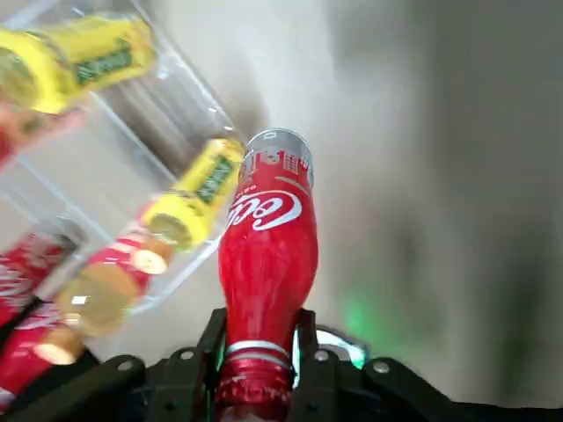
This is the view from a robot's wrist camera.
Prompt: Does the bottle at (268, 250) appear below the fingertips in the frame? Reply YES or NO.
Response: NO

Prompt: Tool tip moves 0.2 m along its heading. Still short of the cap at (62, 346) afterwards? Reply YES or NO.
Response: NO

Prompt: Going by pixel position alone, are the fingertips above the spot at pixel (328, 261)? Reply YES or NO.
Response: NO

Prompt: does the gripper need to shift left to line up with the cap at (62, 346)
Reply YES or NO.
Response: YES

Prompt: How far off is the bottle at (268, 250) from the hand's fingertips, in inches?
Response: 1.6 in

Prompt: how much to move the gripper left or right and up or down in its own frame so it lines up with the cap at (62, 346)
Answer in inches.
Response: left: 7.1 in, down: 3.0 in

